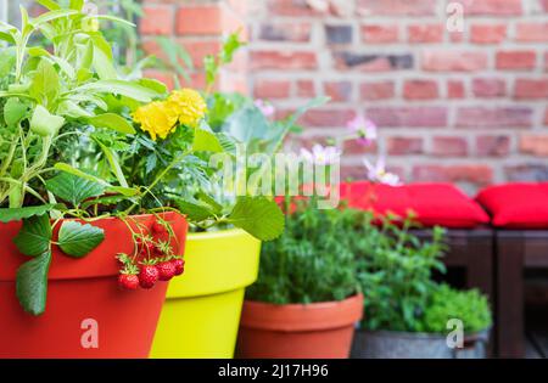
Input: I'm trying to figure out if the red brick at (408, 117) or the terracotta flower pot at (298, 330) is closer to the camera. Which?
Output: terracotta flower pot
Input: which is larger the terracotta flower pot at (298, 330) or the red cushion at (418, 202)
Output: red cushion
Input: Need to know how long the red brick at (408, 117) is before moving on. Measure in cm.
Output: 22
